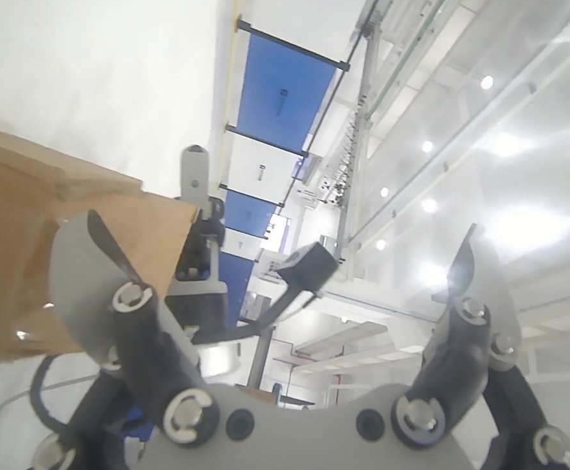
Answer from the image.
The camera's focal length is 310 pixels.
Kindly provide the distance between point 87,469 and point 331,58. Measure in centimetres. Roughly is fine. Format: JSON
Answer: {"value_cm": 336}
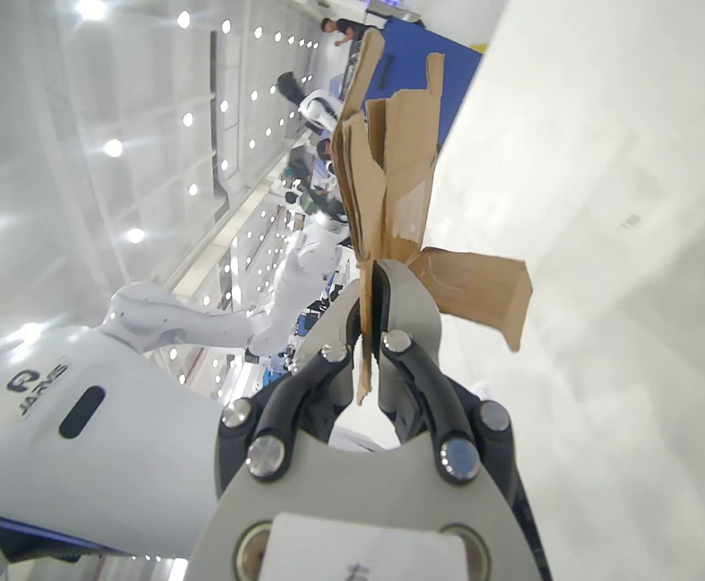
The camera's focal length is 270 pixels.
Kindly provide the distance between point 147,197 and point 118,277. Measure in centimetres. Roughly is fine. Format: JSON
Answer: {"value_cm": 136}
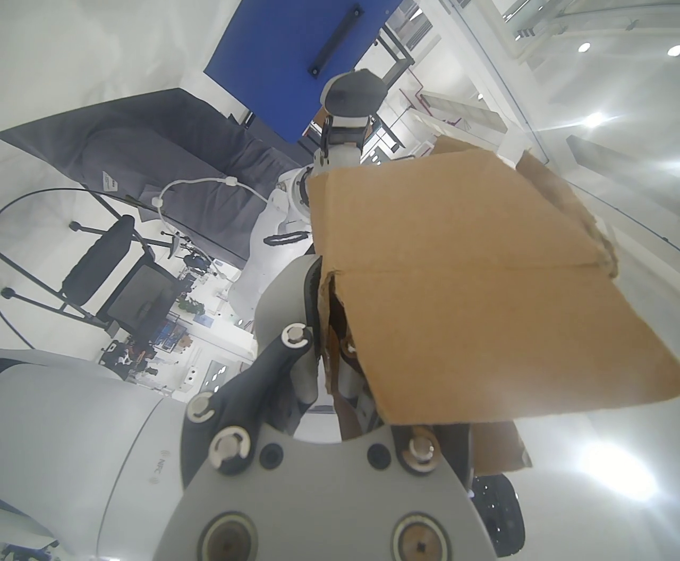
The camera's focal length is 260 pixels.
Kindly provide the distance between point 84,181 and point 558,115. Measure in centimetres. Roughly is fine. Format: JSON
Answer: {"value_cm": 701}
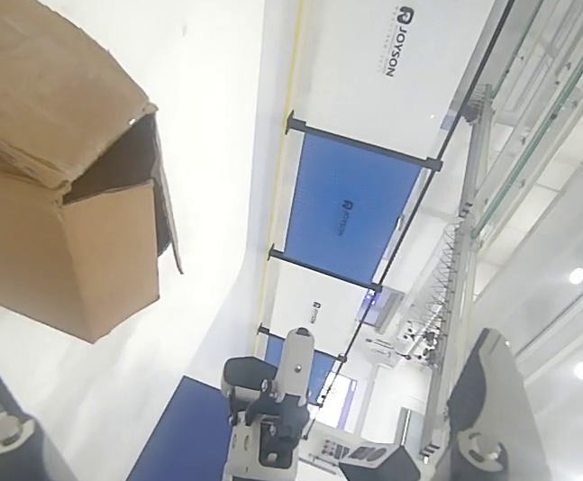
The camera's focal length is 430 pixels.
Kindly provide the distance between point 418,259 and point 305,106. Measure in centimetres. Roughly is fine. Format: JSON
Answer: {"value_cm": 375}
